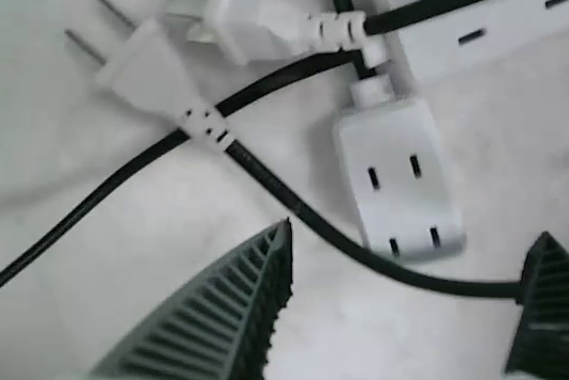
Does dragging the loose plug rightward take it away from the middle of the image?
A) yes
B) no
B
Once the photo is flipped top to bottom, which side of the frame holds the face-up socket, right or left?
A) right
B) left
A
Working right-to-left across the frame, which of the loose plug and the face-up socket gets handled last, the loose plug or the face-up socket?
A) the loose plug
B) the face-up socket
A
